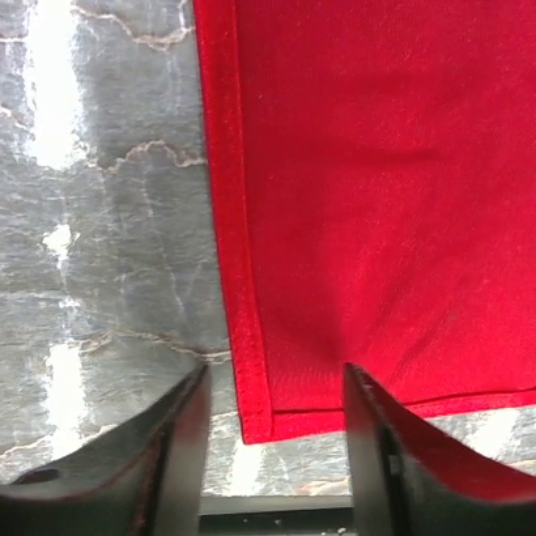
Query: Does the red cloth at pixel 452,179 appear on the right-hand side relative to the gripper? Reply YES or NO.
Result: YES
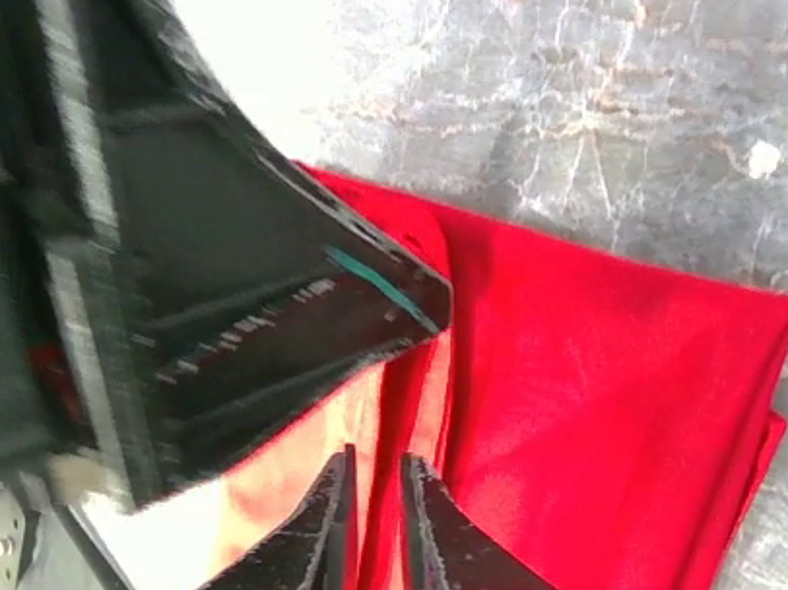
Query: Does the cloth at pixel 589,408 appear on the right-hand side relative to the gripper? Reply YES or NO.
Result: YES
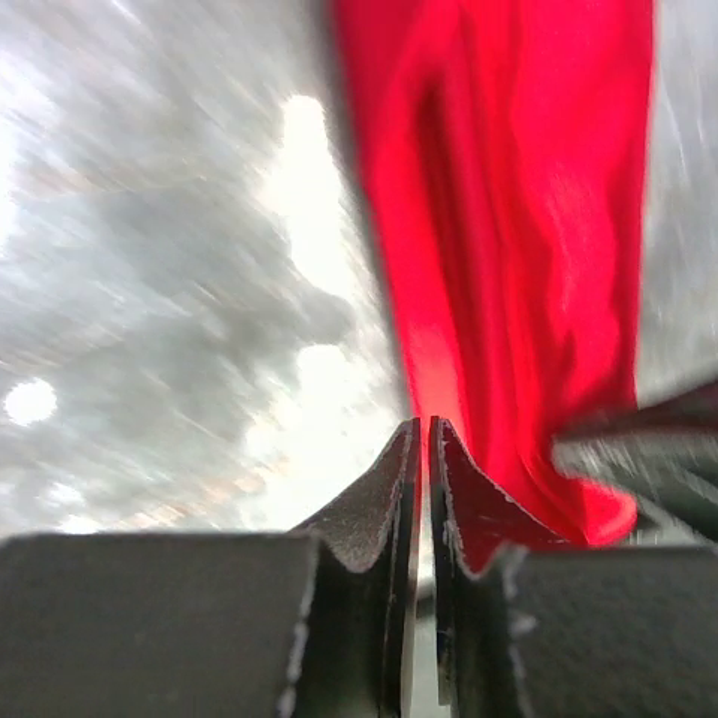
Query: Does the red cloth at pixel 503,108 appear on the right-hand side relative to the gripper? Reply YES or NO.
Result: YES
